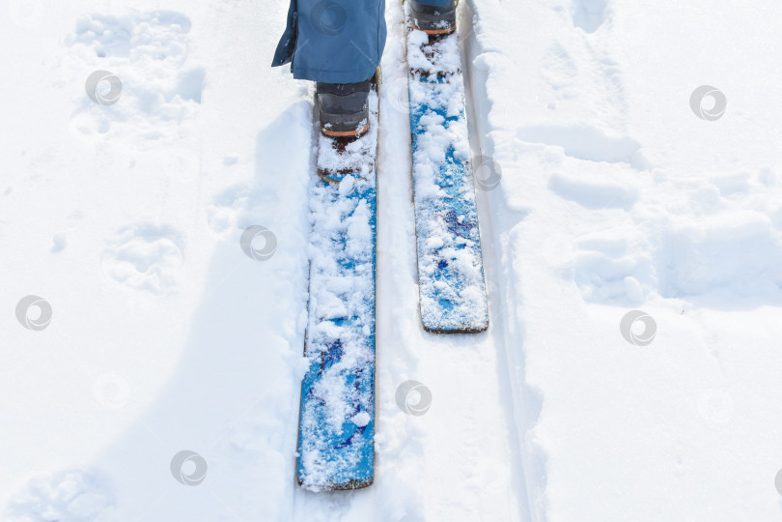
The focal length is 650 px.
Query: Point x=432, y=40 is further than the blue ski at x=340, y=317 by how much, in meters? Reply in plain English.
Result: My estimate is 0.36 metres.
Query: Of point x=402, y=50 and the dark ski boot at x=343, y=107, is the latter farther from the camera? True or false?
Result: False
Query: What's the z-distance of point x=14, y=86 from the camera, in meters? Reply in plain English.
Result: Approximately 1.24 metres.
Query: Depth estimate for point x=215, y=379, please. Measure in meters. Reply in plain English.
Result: 1.00 metres.
